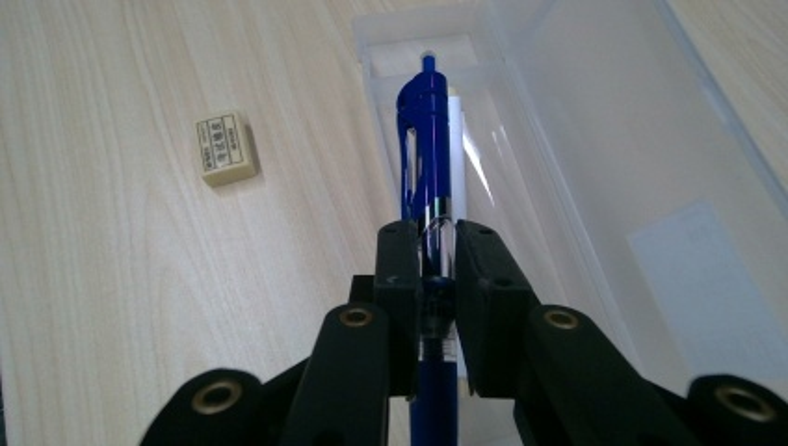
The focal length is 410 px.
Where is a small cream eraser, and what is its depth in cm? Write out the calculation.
Location: (222, 138)
Opposite edges: (199, 154), (247, 142)
Apparent size = sqrt((247 - 199)^2 + (154 - 142)^2) = 49 px
Actual size: about 2.3 cm
Depth = focal length * actual size / apparent size = 410 * 2.3 / 49 = 19.2 cm
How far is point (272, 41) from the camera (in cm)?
22.7
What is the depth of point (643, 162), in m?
0.143
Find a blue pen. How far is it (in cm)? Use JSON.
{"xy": [422, 99], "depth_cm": 10.4}
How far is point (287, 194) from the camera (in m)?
0.194
